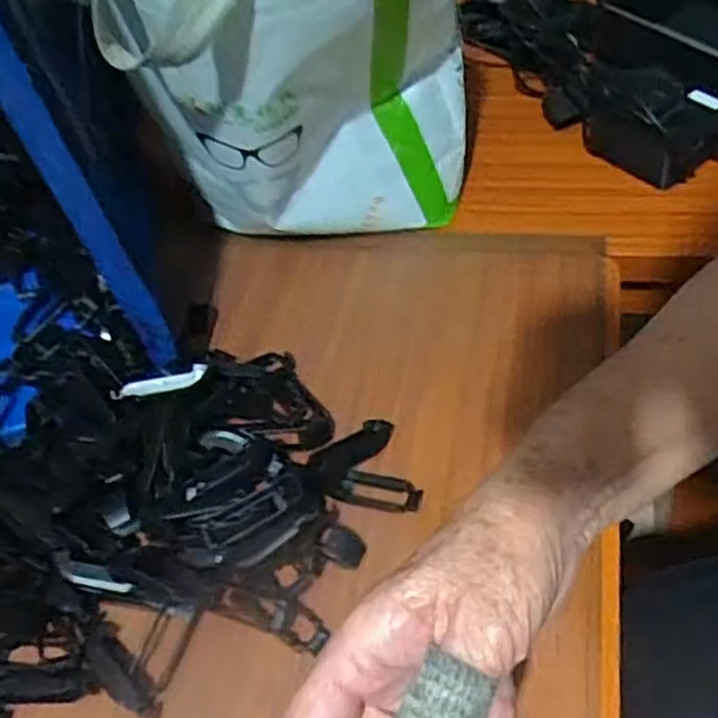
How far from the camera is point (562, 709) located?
348 millimetres

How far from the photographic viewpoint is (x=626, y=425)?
0.298 meters

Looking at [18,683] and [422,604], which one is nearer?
[422,604]

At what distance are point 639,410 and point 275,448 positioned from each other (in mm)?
224

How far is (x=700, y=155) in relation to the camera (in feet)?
1.808

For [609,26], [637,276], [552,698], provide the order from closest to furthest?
[552,698] < [637,276] < [609,26]

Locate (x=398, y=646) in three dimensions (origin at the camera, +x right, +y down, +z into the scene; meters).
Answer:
(0.013, 0.091, 0.248)

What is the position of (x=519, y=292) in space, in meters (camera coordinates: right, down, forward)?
(0.107, -0.044, 0.510)

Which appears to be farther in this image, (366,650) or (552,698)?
(552,698)

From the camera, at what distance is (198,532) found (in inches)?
16.35

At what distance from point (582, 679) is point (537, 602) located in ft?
0.440

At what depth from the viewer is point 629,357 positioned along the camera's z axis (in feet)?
1.032

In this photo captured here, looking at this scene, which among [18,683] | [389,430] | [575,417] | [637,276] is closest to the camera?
[575,417]

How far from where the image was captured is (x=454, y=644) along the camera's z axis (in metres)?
0.240

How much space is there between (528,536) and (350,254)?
1.125 feet

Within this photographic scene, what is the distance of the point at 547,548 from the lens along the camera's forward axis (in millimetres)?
255

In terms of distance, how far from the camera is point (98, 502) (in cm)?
43.7

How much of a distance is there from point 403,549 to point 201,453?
12.2 centimetres

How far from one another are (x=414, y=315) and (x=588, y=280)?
4.71 inches

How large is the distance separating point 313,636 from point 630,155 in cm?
42.5

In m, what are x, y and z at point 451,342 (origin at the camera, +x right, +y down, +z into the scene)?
(0.061, -0.011, 0.501)

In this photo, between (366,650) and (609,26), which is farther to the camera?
(609,26)

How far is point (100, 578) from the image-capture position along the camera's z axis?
416 millimetres
